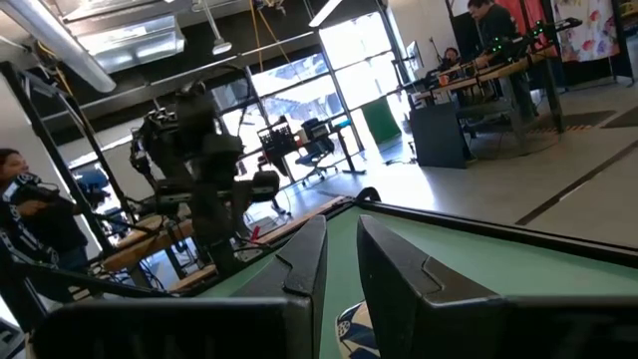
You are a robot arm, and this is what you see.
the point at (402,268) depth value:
7.0 cm
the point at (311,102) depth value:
394.6 cm
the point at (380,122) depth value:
359.1 cm
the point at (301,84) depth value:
392.3 cm
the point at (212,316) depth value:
3.4 cm
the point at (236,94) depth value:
371.1 cm
